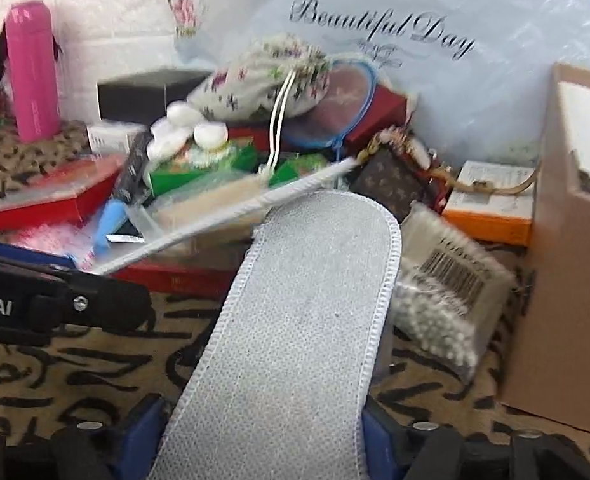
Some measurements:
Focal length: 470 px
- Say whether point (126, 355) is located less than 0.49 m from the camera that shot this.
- yes
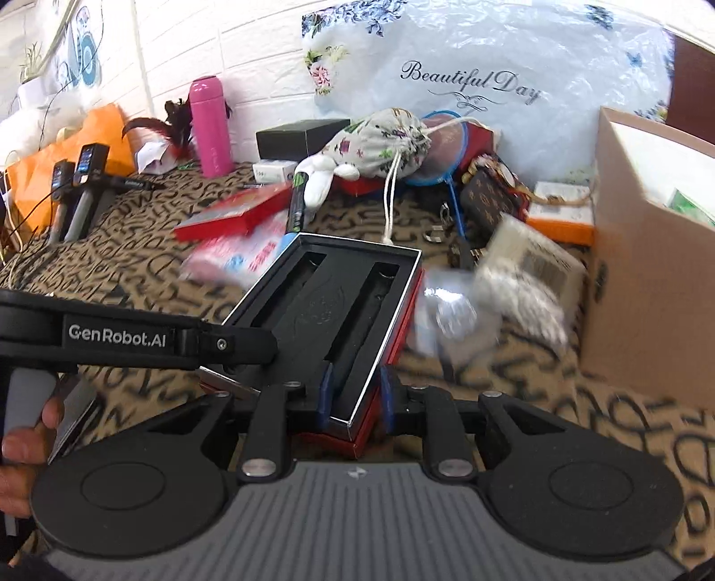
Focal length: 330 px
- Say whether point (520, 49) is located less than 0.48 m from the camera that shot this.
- yes
